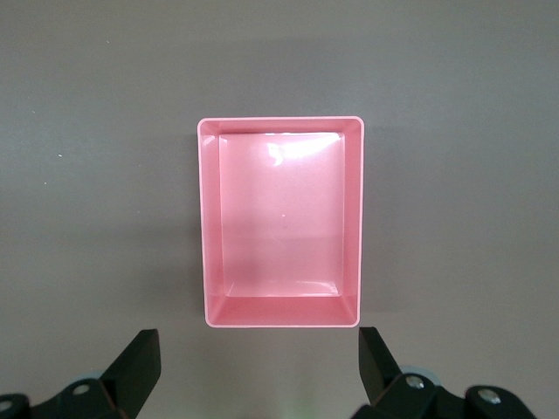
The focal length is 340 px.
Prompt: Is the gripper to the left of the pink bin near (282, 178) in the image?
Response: yes

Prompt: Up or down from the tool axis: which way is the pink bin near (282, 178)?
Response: up

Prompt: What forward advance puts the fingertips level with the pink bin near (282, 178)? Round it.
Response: about 44 centimetres

